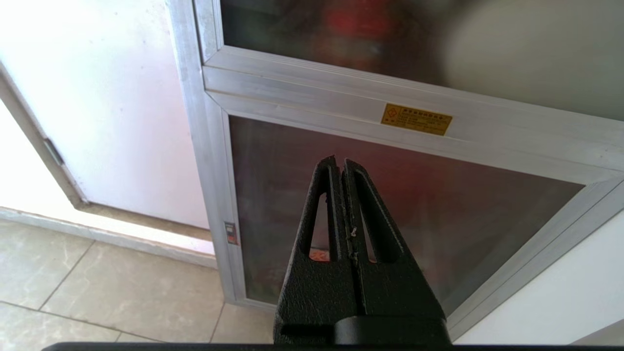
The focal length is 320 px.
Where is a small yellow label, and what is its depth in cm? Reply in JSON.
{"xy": [416, 119], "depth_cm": 40.8}
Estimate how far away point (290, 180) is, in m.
0.536
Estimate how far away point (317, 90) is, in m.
0.412
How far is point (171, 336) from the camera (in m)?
1.021
